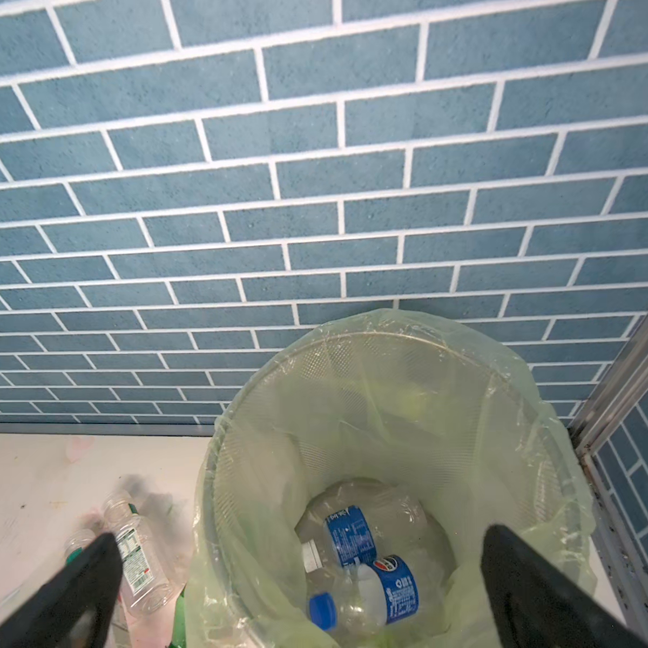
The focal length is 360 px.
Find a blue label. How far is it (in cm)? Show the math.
Location: (348, 525)
Endpoints: (333, 544), (370, 531)
Size in the image = √((370 − 333)² + (544 − 531)²) = 39 px
True size ≈ 4.8 cm
Depth = focal length × true size / size in the image = 360 × 4.8 / 39 = 44.3 cm
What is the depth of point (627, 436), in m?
0.50
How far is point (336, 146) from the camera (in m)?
0.33
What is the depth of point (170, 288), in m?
0.46
